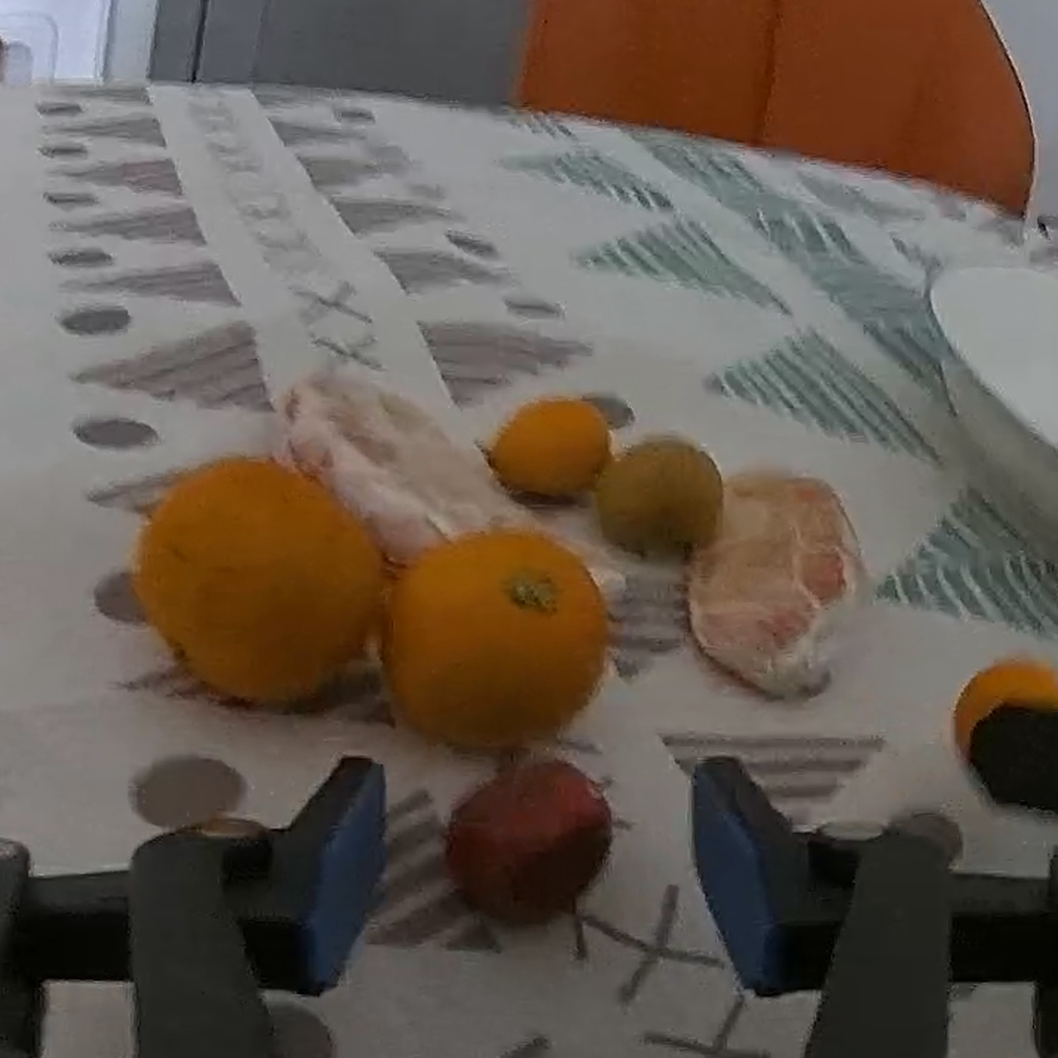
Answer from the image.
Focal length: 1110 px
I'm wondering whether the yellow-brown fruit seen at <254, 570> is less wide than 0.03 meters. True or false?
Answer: false
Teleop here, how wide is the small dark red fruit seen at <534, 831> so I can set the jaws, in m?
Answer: Just about 0.026 meters.
